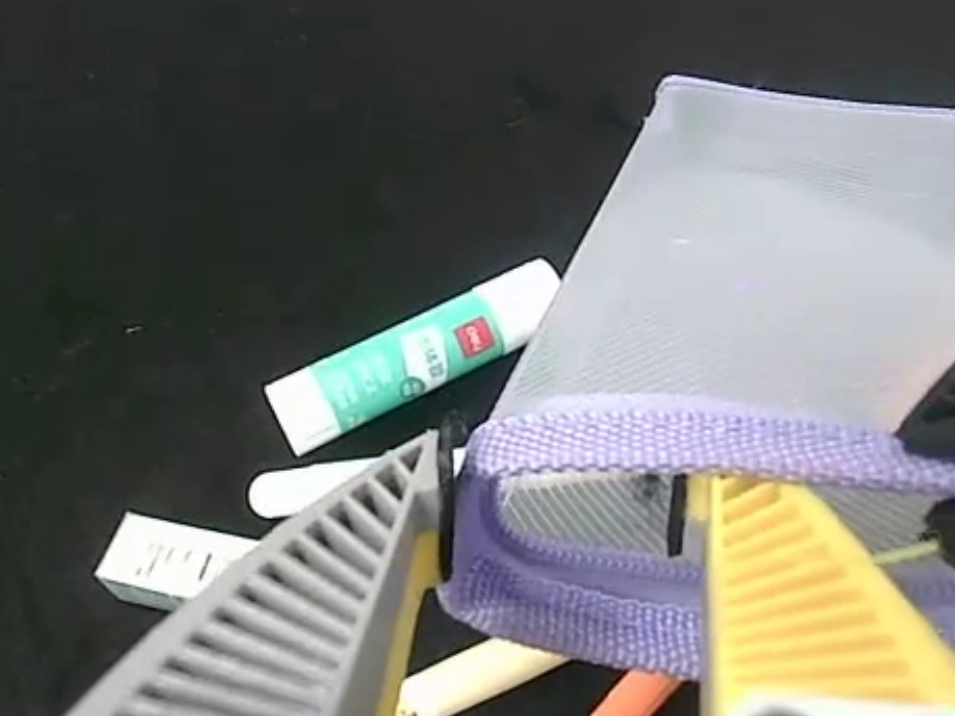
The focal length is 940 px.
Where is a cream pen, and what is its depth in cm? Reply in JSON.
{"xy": [481, 673], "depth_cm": 21.5}
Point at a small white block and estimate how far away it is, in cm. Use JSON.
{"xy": [167, 558], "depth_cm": 22.9}
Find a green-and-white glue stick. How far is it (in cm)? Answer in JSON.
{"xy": [413, 359], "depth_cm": 26.2}
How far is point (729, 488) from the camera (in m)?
0.12
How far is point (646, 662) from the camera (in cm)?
13.0
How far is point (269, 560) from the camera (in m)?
0.10
